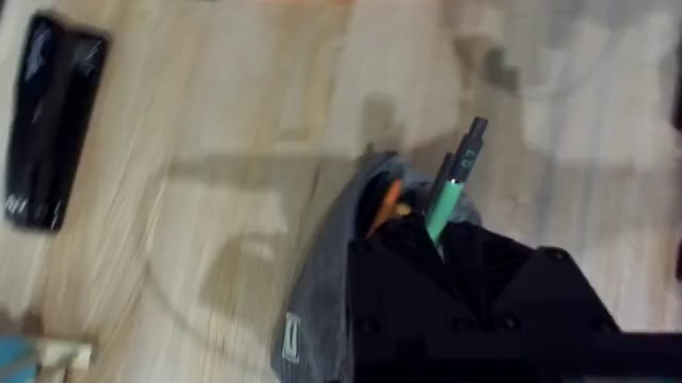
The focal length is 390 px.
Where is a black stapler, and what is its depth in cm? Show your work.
Pixel: (52, 120)
Endpoints: (19, 228), (71, 27)
Span in the image = √((71 − 19)² + (228 − 27)²) = 208 px
Physical span ≈ 17.1 cm
Depth = focal length × physical span ÷ span in the image = 390 × 17.1 ÷ 208 = 32.1 cm
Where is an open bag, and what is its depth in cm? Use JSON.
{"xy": [324, 287], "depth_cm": 30.2}
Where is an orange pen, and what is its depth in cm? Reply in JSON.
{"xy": [386, 202], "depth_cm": 35.0}
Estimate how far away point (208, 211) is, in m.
0.37
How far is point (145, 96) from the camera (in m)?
0.37
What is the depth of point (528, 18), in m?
0.42
